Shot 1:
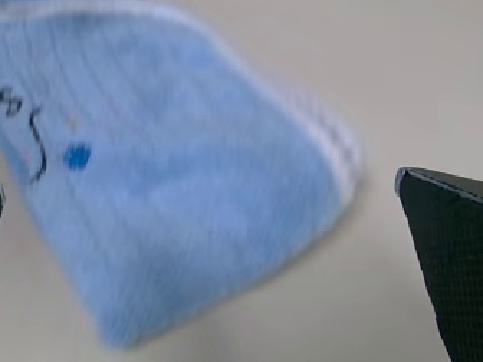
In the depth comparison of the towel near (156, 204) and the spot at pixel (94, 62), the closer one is the towel near (156, 204).
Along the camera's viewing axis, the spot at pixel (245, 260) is 19.8 centimeters out.
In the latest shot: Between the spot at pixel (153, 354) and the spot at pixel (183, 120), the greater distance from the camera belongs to the spot at pixel (183, 120).
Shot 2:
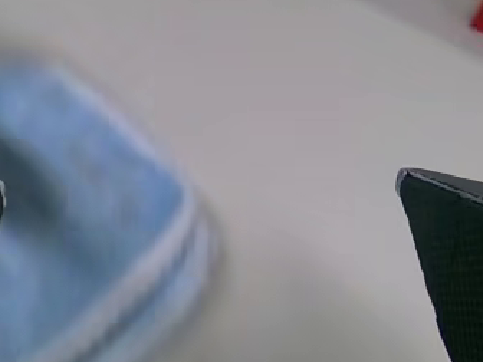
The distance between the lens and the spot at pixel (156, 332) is 21.6 centimeters.
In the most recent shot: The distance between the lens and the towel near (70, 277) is 20.6 centimeters.
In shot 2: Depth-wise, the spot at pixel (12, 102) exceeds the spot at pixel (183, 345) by 6.0 centimeters.
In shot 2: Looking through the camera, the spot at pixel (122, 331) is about 20.8 centimeters away.
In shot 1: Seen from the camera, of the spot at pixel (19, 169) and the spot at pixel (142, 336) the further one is the spot at pixel (19, 169).
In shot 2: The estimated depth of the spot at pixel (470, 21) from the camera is 50.1 centimeters.
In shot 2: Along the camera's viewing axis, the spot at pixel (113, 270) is 21.1 centimeters out.
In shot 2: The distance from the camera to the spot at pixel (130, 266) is 21.5 centimeters.
